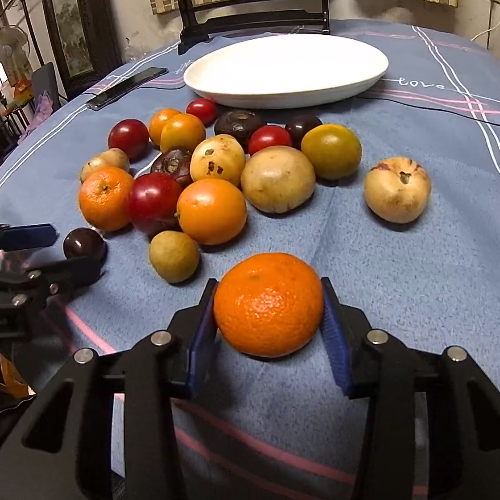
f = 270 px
If pixel size alone were used to judge real size, would that method underestimate or overestimate the small orange located at (x=268, y=308) relative to the pale round fruit located at (x=397, y=188)? -> Overestimate
To move the view from the pale round fruit located at (x=397, y=188) over to the small orange located at (x=268, y=308), should the camera pan left or right? -> Left
Measuring distance in pixels from the image's bottom edge, which of the small orange located at (x=268, y=308) or the tan fruit located at (x=218, y=157) is farther? -> The tan fruit
In a depth image where larger numbers mean farther from the camera, which would have the smaller value, the pale round fruit located at (x=397, y=188) or the small orange located at (x=268, y=308)? -> The small orange
Compared with the tan fruit located at (x=218, y=157), does the small orange located at (x=268, y=308) have more room between it and the photo's bottom edge? -> No
A point one quarter of the way from the pale round fruit located at (x=397, y=188) toward the tan fruit located at (x=218, y=157) lies on which side of the pale round fruit located at (x=397, y=188), left or right? -> Left
